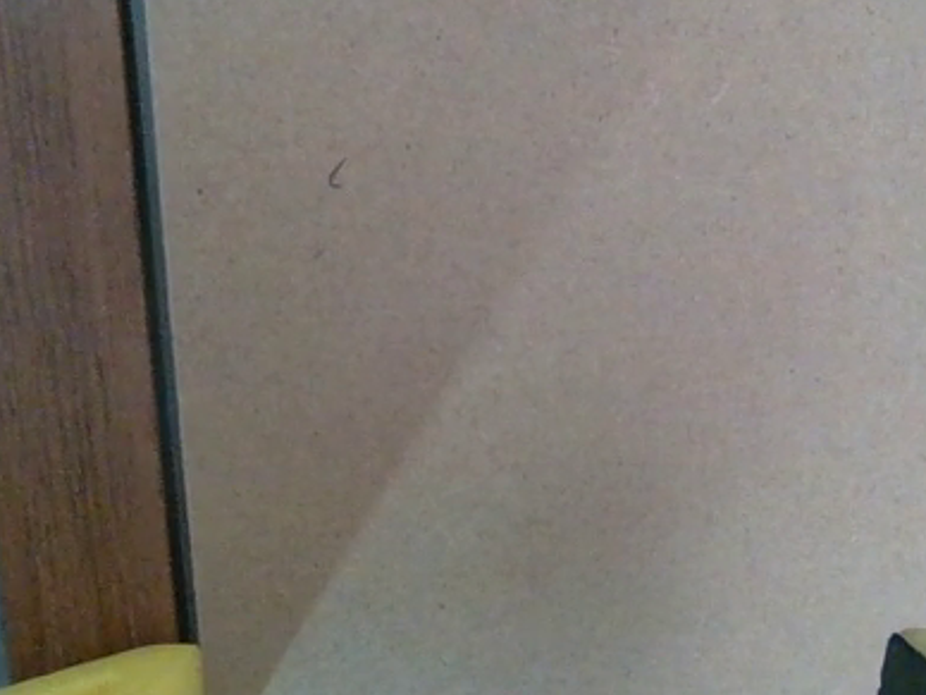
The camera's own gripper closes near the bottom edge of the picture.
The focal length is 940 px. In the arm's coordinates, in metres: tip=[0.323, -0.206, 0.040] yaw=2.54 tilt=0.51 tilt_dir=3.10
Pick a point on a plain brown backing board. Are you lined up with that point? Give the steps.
Plain brown backing board: pixel (752, 237)
Spot straight below the gripper: (489, 597)
Gap right in the image ≈ 0.036 m
Gap up in the image ≈ 0.041 m
Image right, in the arm's axes = (cos(yaw), sin(yaw)) = (cos(2.54), sin(2.54)) = (-0.824, 0.566)
Image up, in the arm's axes = (-sin(yaw), cos(yaw)) = (-0.566, -0.824)
Move = gap right * image right + gap up * image up = 0.036 * (-0.824, 0.566) + 0.041 * (-0.566, -0.824) = (-0.053, -0.013) m
Target = tip + move = (0.323, -0.206) + (-0.053, -0.013) = (0.270, -0.219) m
Distance to move = sqrt((-0.053)^2 + (-0.013)^2) = 0.055 m
Lined up (within 0.02 m)? 0.055 >= 0.02, so no
